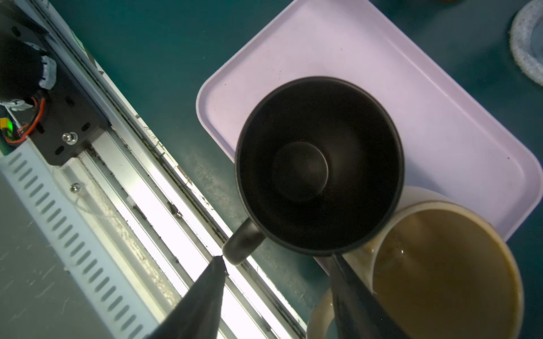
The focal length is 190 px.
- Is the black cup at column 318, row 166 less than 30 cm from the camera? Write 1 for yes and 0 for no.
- 1
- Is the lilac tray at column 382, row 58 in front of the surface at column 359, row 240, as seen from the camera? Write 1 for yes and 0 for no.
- 0
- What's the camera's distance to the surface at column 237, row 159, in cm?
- 11 cm
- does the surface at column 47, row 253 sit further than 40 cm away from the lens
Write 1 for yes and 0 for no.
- 0
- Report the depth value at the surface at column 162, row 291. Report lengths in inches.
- 7 in
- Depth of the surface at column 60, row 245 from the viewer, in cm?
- 19 cm
